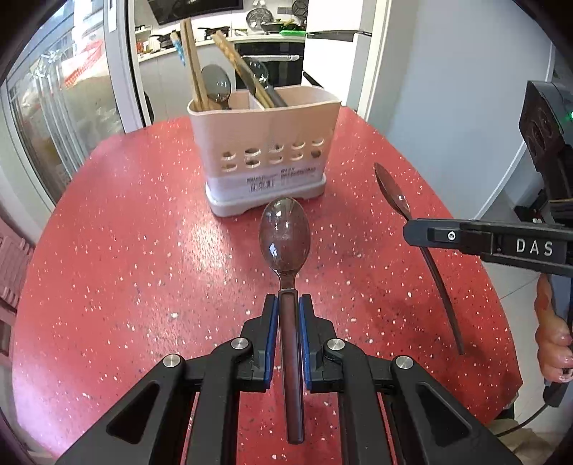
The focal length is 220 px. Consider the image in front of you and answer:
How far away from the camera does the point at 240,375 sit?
0.217 feet

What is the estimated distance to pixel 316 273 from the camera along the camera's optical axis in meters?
0.20

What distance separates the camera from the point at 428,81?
1.184ft

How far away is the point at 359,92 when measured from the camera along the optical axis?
52.6cm

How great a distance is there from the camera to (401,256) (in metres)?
0.22

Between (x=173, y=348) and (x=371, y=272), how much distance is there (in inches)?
7.75

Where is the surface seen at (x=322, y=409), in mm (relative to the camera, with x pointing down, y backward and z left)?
(125, -132, -25)

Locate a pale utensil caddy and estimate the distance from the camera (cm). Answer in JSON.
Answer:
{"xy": [265, 150], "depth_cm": 19.0}

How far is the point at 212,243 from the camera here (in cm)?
21.9

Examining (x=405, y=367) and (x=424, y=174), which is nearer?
(x=405, y=367)

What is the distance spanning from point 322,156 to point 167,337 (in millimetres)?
234

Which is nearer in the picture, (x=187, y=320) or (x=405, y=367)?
(x=405, y=367)

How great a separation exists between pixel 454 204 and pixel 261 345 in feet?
3.32

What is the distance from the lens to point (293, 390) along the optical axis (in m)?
0.08

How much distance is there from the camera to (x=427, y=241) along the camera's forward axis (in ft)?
0.37

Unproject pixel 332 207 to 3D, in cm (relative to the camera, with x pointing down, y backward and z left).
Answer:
(-4.4, -25.9, -5.2)

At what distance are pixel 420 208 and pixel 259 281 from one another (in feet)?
0.80

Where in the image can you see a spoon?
[284, 235]

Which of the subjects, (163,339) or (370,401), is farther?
(163,339)

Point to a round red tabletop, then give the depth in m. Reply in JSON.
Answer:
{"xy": [125, 250], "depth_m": 0.206}
